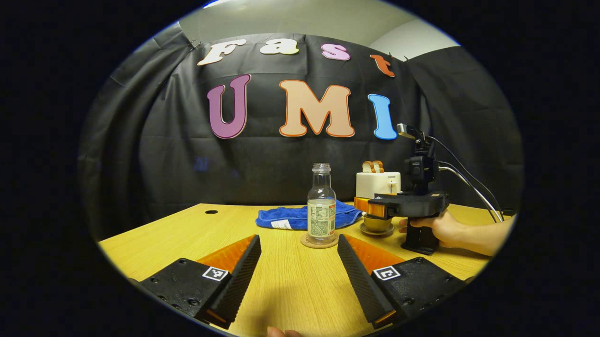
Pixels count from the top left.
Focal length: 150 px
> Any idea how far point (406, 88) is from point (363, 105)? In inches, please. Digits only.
16.5
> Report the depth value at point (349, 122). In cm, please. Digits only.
66.4
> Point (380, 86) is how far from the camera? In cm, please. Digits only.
67.5
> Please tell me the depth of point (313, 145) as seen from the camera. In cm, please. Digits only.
65.1
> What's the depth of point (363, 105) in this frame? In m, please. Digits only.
0.686
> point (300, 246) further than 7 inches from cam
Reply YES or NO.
YES
